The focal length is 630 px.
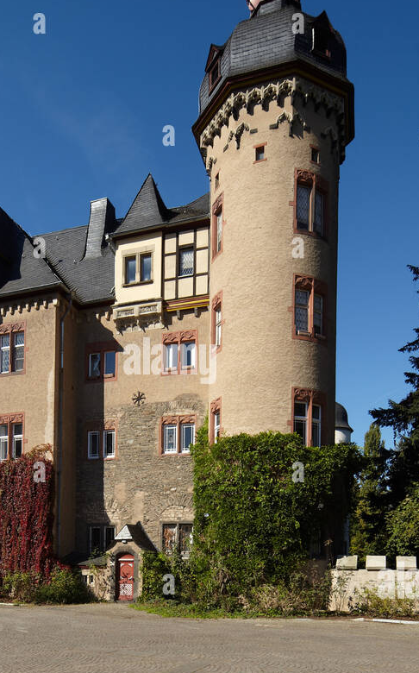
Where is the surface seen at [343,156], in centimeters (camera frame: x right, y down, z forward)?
(512, -685, 2563)

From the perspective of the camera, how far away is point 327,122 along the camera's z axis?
24035 mm

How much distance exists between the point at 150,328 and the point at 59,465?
6827mm

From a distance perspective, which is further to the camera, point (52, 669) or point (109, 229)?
point (109, 229)

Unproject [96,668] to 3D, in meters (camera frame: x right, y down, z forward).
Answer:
(-1.85, 5.42, 9.74)

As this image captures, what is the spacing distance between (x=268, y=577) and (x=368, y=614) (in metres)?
3.05

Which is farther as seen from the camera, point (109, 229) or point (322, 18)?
point (109, 229)

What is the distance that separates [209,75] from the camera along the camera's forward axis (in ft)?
85.4

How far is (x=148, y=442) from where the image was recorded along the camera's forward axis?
84.3ft

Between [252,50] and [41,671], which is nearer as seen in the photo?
[41,671]

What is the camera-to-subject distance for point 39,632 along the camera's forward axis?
1415cm

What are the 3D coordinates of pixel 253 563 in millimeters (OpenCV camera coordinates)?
(1362, 6999, 18923)

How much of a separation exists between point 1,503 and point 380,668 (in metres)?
18.0

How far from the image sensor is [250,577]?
18.9m

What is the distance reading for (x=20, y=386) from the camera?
86.2 ft

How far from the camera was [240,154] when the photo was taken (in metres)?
23.7

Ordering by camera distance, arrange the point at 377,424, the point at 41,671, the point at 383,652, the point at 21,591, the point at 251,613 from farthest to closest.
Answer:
the point at 377,424, the point at 21,591, the point at 251,613, the point at 383,652, the point at 41,671

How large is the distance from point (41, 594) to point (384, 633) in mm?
13091

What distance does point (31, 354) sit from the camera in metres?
26.3

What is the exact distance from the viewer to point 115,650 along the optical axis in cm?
1157

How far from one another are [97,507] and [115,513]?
2.83 ft

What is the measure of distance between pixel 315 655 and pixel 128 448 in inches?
624

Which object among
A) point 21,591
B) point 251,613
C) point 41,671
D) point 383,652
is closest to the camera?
point 41,671
